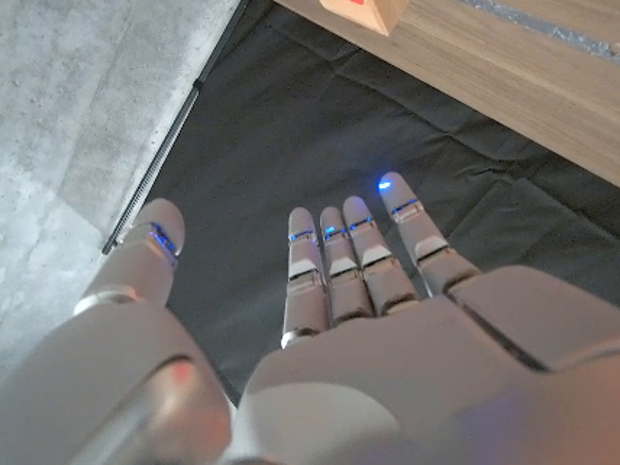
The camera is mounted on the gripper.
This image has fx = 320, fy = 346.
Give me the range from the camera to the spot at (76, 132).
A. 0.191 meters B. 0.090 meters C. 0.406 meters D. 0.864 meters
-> D
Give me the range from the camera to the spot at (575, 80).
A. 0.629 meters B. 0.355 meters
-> B
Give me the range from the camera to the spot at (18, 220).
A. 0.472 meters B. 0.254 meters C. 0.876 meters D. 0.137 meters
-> C
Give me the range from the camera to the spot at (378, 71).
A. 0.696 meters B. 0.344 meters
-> A
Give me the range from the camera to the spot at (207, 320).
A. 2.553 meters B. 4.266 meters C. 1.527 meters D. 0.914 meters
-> D
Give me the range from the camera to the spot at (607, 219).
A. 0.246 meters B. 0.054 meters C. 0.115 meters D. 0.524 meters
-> D
